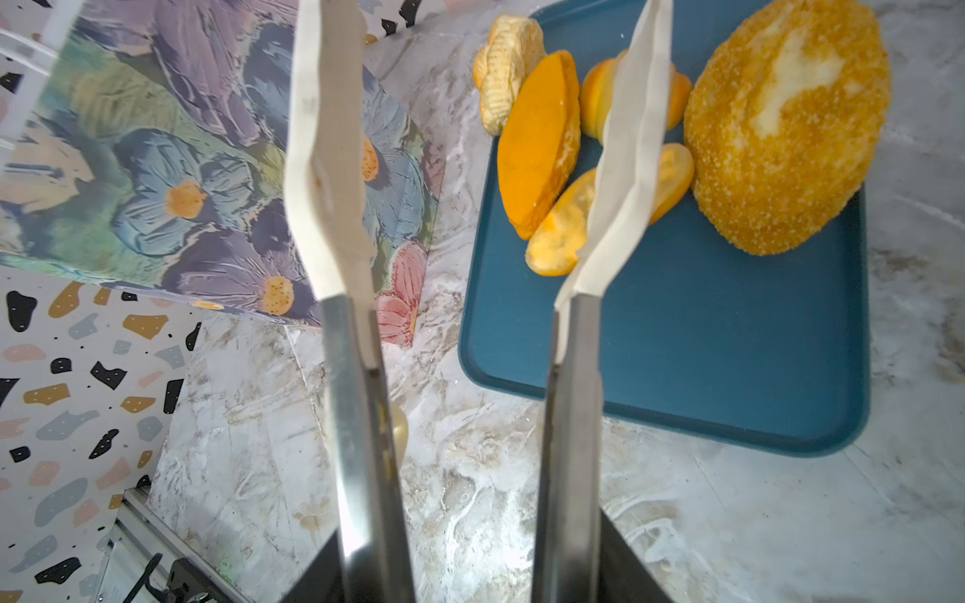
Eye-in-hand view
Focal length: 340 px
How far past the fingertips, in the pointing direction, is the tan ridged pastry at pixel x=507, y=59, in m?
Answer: Roughly 0.271 m ahead of the tips.
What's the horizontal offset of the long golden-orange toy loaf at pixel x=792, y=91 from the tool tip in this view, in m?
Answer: Should be 0.184 m to the right.
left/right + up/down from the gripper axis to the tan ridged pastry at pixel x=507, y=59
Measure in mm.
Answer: Aligning the claw with the tan ridged pastry at pixel x=507, y=59 in the gripper's own frame takes 31 mm to the right and 127 mm up.
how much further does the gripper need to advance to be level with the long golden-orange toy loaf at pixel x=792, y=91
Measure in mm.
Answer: The long golden-orange toy loaf at pixel x=792, y=91: 159 mm.
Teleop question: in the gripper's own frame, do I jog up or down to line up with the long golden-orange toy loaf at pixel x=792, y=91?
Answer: For pointing at the long golden-orange toy loaf at pixel x=792, y=91, the required vertical shift in the gripper's frame is up.
